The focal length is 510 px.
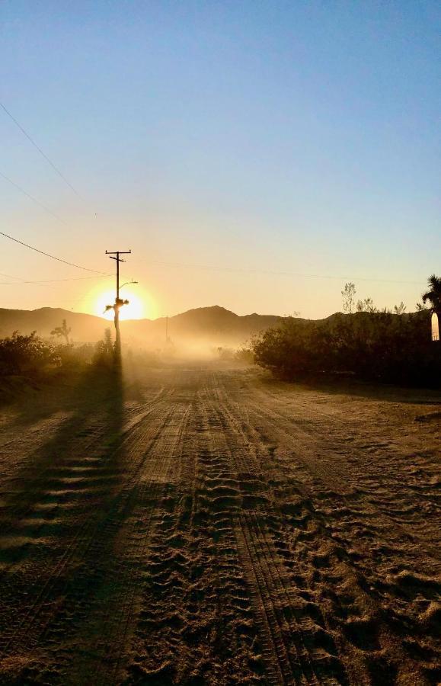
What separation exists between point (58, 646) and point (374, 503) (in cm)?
409

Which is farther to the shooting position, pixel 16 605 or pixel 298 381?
pixel 298 381

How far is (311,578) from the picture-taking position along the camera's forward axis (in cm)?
421

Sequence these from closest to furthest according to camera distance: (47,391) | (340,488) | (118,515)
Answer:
(118,515) → (340,488) → (47,391)

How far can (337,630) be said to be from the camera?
3.46 metres

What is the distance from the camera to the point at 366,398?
56.1 ft

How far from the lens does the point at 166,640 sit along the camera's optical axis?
3309 millimetres

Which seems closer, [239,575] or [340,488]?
[239,575]

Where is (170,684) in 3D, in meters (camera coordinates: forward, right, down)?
(2.90, -0.28, 1.94)

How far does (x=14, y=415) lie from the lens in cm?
1284

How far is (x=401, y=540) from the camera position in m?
5.00

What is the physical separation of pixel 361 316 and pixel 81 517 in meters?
24.3

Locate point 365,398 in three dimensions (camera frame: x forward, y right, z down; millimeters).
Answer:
(17094, 4862, 1855)

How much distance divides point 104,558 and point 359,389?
1743cm

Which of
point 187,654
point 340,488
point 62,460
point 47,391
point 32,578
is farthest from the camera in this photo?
point 47,391

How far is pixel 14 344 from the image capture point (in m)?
21.1

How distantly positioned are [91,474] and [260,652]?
14.7 feet

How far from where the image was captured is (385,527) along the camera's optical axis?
537 centimetres

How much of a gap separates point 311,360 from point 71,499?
2023cm

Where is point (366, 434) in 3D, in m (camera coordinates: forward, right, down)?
(10.55, 3.03, 1.89)

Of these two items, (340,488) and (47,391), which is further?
(47,391)

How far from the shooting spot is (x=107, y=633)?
334 centimetres

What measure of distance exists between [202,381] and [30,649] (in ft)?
68.9
